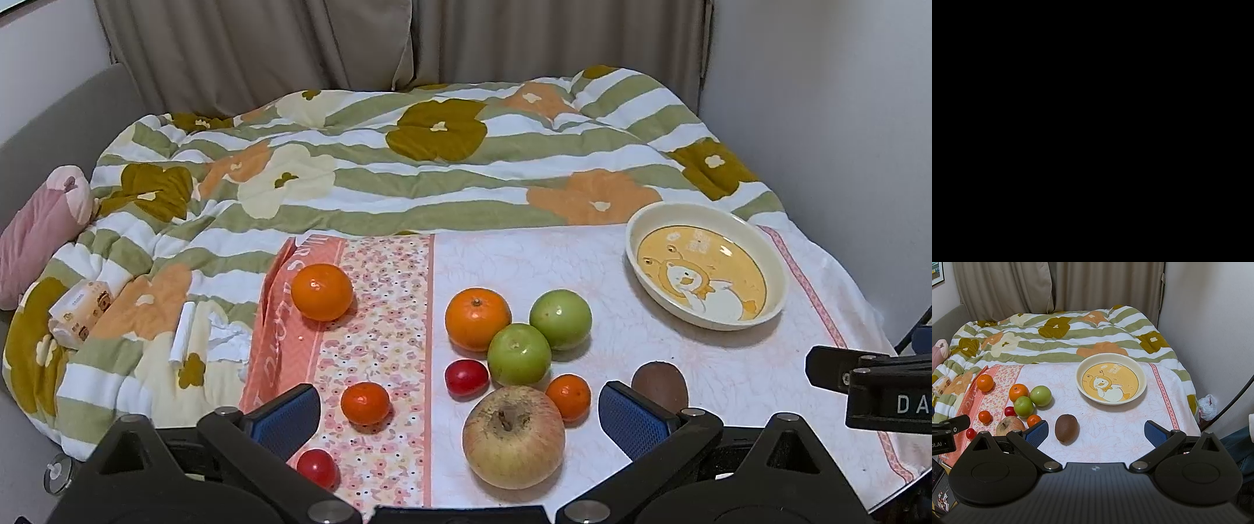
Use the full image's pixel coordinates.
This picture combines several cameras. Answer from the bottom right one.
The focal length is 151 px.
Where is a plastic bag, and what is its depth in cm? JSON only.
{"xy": [1209, 405], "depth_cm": 68.3}
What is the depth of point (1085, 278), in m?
1.123
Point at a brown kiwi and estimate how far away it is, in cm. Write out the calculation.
Location: (1066, 428)
Endpoints: (1054, 430), (1079, 428)
Apparent size = sqrt((1079 - 1054)**2 + (430 - 428)**2) = 25 px
True size ~ 5.4 cm
Distance from the camera = focal length * true size / apparent size = 151 * 5.4 / 25 = 32.6 cm
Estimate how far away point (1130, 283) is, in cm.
116.3
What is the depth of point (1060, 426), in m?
0.311
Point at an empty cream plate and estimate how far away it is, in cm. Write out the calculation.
Location: (1141, 375)
Endpoints: (1075, 379), (1146, 379)
Apparent size = 1146 - 1075 = 71 px
True size ~ 19.7 cm
Distance from the camera = focal length * true size / apparent size = 151 * 19.7 / 71 = 41.9 cm
